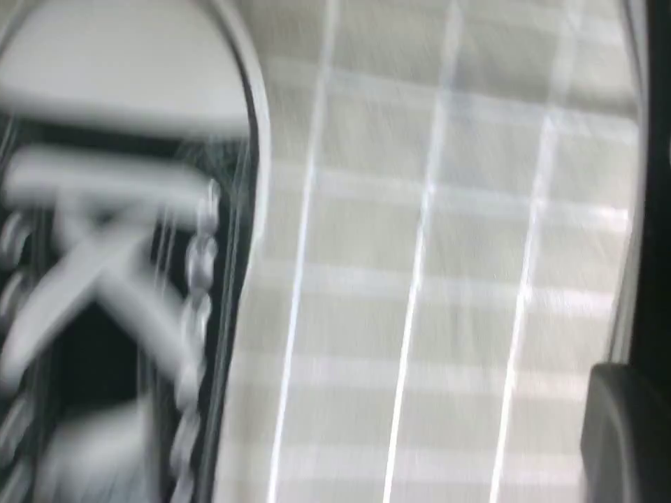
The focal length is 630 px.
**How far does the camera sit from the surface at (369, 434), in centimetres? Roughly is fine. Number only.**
27

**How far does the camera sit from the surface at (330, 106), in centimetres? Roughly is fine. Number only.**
25

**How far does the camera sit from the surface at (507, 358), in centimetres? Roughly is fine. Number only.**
27

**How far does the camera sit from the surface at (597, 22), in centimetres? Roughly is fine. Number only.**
26

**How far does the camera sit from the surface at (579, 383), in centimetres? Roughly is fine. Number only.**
28

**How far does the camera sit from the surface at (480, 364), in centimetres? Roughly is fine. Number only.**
27

